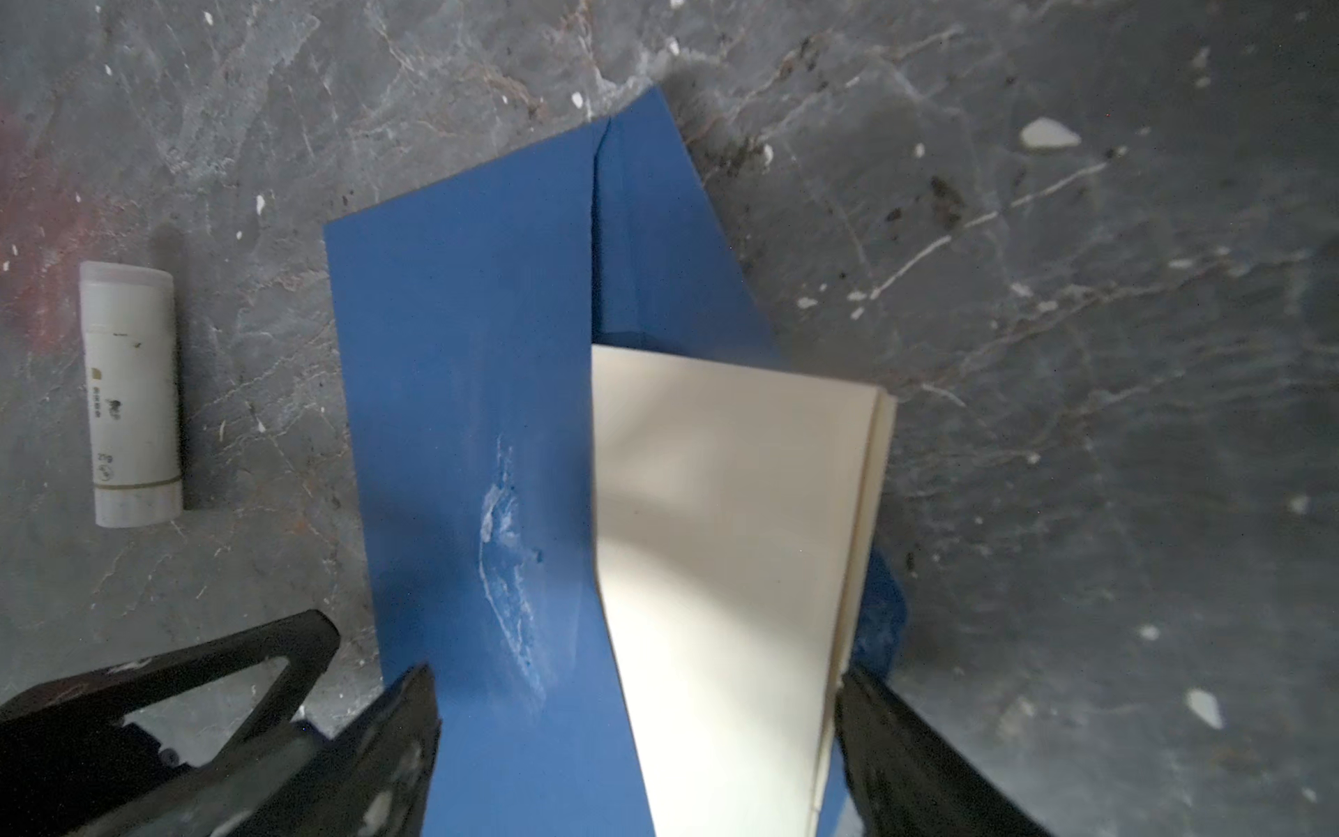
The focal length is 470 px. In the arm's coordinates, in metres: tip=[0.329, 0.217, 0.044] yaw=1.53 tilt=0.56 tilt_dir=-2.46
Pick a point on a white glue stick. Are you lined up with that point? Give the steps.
White glue stick: pixel (127, 315)
Spot straight below the gripper: (675, 626)
Offset right in the image ≈ -0.214 m
Offset up in the image ≈ 0.083 m
Image right, in the arm's axes = (cos(yaw), sin(yaw)) = (cos(1.53), sin(1.53)) = (0.041, 0.999)
Image up, in the arm's axes = (-sin(yaw), cos(yaw)) = (-0.999, 0.041)
Move = offset right × image right + offset up × image up = -0.214 × (0.041, 0.999) + 0.083 × (-0.999, 0.041) = (-0.092, -0.210) m
New position = tip + move = (0.329, 0.217) + (-0.092, -0.210) = (0.237, 0.007) m
Length of the move = √((-0.092)² + (-0.210)²) = 0.229 m
Lined up (within 0.02 m)? 0.229 ≥ 0.02, so no
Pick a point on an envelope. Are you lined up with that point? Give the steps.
Envelope: pixel (565, 248)
Spot straight below the gripper: (675, 626)
Offset right in the image ≈ -0.033 m
Offset up in the image ≈ 0.093 m
Image right, in the arm's axes = (cos(yaw), sin(yaw)) = (cos(1.53), sin(1.53)) = (0.041, 0.999)
Image up, in the arm's axes = (-sin(yaw), cos(yaw)) = (-0.999, 0.041)
Move = offset right × image right + offset up × image up = -0.033 × (0.041, 0.999) + 0.093 × (-0.999, 0.041) = (-0.094, -0.029) m
New position = tip + move = (0.329, 0.217) + (-0.094, -0.029) = (0.235, 0.188) m
Length of the move = √((-0.094)² + (-0.029)²) = 0.098 m
Lined up (within 0.02 m)? 0.098 ≥ 0.02, so no
